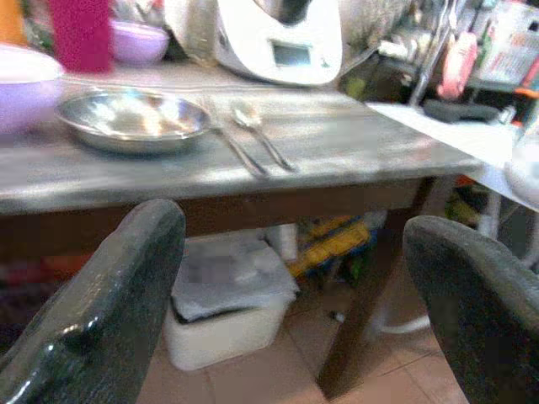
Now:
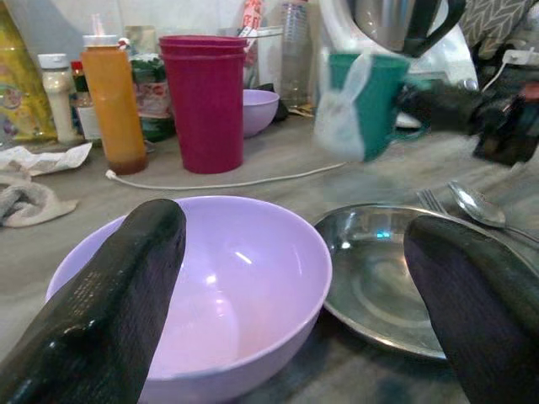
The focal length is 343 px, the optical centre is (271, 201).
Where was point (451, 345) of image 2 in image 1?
on the gripper
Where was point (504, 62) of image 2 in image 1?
[381, 51]
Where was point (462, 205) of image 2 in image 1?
[240, 115]
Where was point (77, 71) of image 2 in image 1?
out of view
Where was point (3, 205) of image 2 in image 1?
out of view
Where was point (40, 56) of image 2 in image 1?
out of view
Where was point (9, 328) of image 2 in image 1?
out of view
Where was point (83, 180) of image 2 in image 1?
out of view
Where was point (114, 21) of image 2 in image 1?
out of view
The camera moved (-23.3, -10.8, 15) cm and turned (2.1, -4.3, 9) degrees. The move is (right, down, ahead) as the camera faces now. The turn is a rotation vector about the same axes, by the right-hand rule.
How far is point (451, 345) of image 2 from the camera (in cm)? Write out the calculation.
In image 1: it moves with the camera, so can't triangulate
Estimated depth ≈ 7.8 cm
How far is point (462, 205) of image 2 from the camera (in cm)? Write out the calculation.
In image 1: (240, 115)
Lens distortion: small
Corrected for the turn = (240, 115) rotated by (-2.1, 4.3, -9) degrees = (254, 132)
Shift in x = 254 − 462 = -208 px
Pixels from centre = 254 − 271 = -17 px
Depth = (focal length × move right − pixels from centre × move ahead) ÷ shift = (343 × (-23.3) − (-17) × 15) ÷ (-208) = (-7991.9 − (-255)) ÷ (-208) = -7736.9 ÷ (-208) = 37.2 cm
